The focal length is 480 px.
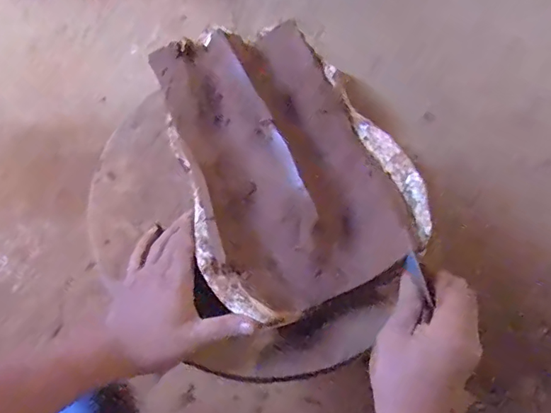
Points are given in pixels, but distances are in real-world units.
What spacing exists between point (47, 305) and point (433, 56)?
0.894 m

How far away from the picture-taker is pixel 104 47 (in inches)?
40.05

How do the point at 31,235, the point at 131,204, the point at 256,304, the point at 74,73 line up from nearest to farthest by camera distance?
the point at 256,304 → the point at 131,204 → the point at 31,235 → the point at 74,73

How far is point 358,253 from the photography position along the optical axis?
484mm

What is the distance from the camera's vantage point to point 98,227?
1.768ft

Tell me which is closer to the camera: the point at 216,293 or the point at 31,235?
the point at 216,293

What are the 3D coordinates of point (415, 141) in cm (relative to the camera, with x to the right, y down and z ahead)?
(30.3, -14.0, 105.1)

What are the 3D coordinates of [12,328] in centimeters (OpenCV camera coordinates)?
(-40.3, 18.7, 74.3)

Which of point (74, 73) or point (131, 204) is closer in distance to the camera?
point (131, 204)

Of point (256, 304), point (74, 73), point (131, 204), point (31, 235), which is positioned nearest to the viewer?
point (256, 304)

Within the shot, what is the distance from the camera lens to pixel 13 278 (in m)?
0.793

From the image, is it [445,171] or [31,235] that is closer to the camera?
[31,235]

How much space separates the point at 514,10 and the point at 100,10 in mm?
861

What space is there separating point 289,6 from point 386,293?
78.6 cm

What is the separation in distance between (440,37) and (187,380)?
2.791 feet

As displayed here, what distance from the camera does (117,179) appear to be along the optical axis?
56.6 centimetres

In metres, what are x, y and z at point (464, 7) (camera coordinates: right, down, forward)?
(0.397, -0.418, 1.017)

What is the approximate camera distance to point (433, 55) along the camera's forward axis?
3.435 feet

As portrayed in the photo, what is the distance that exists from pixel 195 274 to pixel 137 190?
0.157 metres

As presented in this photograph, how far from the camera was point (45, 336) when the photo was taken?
2.398ft

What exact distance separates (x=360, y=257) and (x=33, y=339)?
1.750ft

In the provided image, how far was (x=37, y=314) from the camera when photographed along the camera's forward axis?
75.6 cm

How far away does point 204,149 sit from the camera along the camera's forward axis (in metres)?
0.527
